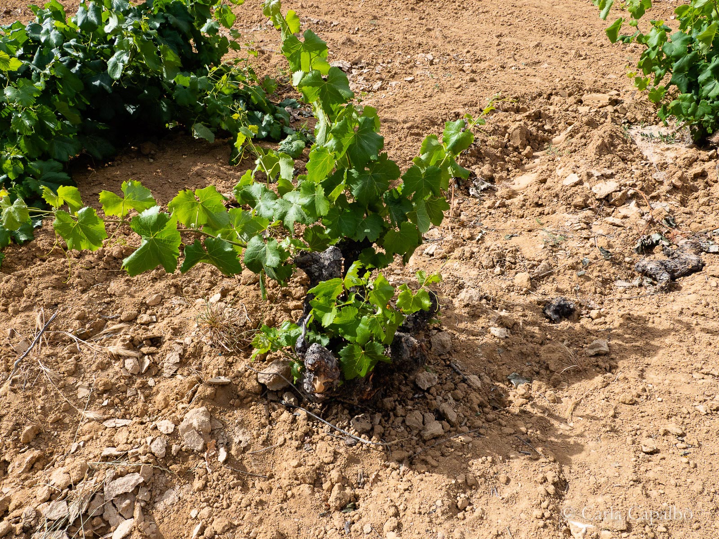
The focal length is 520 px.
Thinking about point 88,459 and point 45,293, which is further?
point 45,293

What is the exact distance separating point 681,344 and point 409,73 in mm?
3483

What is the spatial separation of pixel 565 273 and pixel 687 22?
2.26 m

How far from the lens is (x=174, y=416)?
7.35 ft

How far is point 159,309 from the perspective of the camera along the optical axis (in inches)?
107

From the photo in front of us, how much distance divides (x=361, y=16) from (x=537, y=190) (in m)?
3.31

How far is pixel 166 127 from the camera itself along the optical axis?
3896mm

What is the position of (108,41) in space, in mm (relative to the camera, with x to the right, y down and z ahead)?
(-1718, -1561, 3578)

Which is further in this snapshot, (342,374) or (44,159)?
(44,159)

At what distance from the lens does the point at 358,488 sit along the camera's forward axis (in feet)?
6.93

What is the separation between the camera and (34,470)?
209 centimetres

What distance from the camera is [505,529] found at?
6.30ft

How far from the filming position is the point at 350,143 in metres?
1.84

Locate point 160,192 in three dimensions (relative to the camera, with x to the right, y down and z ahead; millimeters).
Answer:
(-1287, -502, 3377)

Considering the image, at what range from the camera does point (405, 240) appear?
6.77 ft

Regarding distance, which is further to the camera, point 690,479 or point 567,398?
point 567,398

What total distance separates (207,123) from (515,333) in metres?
2.66

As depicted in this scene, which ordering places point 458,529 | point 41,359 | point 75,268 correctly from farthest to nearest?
point 75,268 → point 41,359 → point 458,529

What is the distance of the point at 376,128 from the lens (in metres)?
1.92

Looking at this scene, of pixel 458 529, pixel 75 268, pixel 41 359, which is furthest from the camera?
pixel 75 268

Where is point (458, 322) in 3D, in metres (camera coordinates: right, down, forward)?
(0.54, 0.29, 2.83)

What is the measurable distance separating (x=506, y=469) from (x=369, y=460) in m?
0.56

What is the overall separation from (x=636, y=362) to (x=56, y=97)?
12.0 ft
